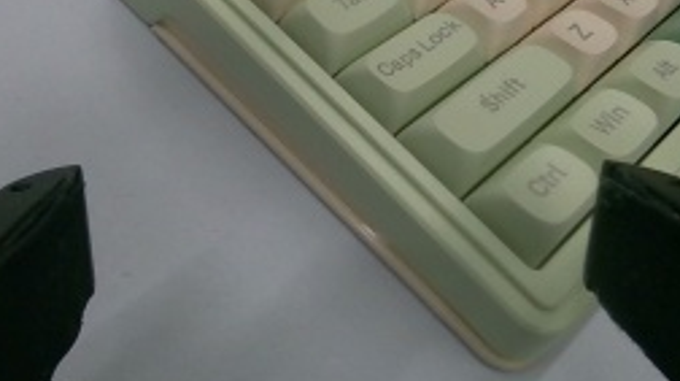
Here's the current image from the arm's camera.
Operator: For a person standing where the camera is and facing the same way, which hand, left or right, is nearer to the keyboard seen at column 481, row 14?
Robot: right
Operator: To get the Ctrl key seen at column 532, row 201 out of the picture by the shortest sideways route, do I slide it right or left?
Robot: right
